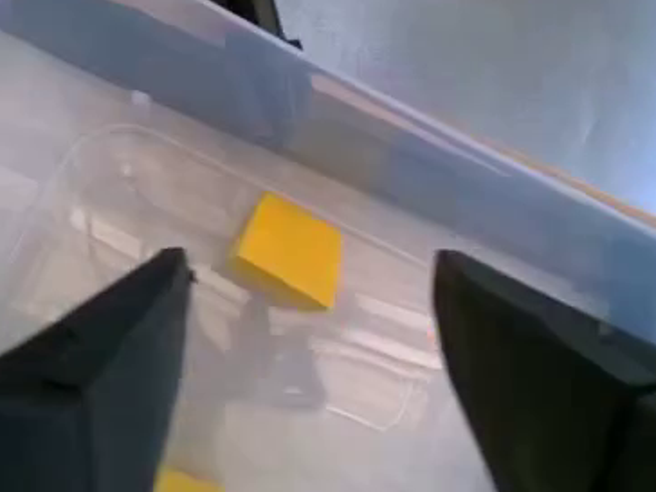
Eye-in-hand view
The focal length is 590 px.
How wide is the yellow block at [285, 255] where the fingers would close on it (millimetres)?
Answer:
35
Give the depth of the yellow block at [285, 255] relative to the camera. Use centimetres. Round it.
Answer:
19
